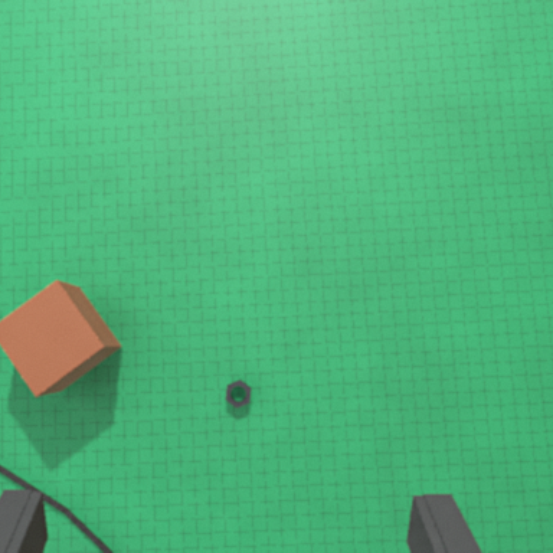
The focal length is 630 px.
Relative to the gripper's current aim, how far over and up or down is the point at <356, 77>? -> right by 88 millimetres; up by 59 millimetres
Does the nut at <241, 402> lie closer than 200 millimetres to the tips of the claw? -> no
From the tips of the fingers, how far forward along the approach axis is the cube at <55, 337>? -> roughly 237 millimetres
